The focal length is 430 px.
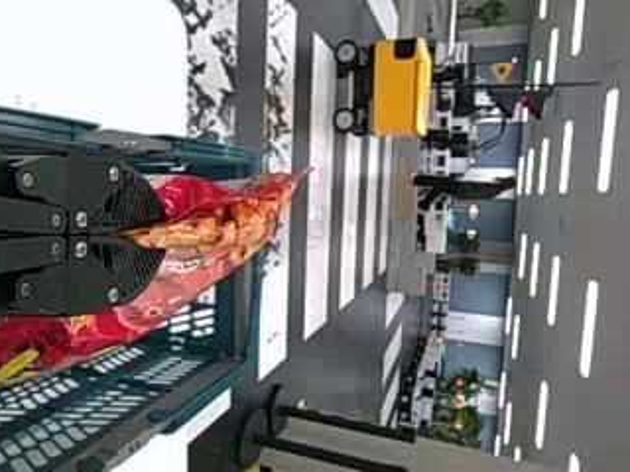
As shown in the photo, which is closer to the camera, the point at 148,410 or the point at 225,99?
the point at 148,410

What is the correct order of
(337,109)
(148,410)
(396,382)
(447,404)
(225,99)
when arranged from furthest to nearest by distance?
(447,404) > (396,382) > (337,109) > (225,99) > (148,410)

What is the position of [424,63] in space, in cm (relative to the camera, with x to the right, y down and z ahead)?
(83.2, -132.1, 328.1)

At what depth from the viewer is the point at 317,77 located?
3.09 m

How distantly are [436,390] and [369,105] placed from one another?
7.71 m

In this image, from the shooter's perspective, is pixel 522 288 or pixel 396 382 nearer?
pixel 396 382

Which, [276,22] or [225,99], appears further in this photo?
[276,22]

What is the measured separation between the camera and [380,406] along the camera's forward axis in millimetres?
6749

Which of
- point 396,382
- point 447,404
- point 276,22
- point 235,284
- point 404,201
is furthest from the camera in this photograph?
point 447,404

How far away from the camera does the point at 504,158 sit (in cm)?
1308.1

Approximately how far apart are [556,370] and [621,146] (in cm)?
382.9

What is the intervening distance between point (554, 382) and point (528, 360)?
225.2 cm

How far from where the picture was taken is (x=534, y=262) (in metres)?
9.67

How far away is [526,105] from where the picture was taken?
559.7 centimetres

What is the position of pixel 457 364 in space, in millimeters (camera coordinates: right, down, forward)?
(4501, 4085, 13663)

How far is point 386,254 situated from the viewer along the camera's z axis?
6.34 m

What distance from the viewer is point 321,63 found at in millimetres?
3131

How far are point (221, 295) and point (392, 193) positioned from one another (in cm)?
620.8

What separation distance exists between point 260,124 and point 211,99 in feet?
1.58

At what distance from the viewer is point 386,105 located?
132.64 inches

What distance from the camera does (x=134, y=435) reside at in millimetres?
266

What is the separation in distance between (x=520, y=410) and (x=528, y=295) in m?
2.55

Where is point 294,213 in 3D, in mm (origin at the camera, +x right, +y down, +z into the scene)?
(-140, -151, 2842)
